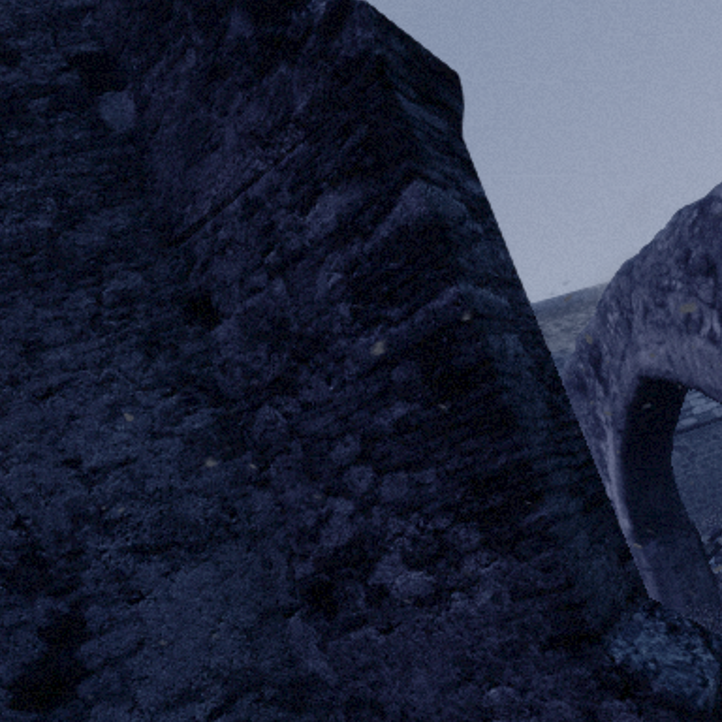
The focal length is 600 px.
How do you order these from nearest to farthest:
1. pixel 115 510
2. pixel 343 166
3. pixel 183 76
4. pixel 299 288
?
pixel 343 166
pixel 299 288
pixel 115 510
pixel 183 76

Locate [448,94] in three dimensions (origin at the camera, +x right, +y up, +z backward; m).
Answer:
(0.42, 1.18, -2.90)

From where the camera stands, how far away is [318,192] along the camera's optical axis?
2731mm

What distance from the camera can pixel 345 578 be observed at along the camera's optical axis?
2.63 m

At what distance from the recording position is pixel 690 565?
7790 millimetres

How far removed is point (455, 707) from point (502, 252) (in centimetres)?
198

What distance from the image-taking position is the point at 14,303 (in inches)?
130

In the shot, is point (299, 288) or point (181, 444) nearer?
point (299, 288)

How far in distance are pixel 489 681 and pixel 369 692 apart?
0.62 meters

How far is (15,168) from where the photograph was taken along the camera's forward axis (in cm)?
349

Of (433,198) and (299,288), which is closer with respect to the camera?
(433,198)

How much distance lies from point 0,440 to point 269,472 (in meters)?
1.29

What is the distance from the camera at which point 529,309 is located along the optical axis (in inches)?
107

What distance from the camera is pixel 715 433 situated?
15.3m

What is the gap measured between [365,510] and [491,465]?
656 millimetres

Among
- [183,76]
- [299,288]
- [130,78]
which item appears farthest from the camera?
[130,78]

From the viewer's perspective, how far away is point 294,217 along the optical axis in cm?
283

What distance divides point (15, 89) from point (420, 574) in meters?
3.19

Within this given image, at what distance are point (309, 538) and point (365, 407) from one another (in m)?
0.70

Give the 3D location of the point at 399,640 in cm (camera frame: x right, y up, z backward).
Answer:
(16, -120, -244)

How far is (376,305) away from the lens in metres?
2.54

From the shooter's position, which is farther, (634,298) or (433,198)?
(634,298)

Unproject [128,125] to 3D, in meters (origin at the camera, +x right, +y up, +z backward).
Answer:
(-1.15, 1.17, -3.53)
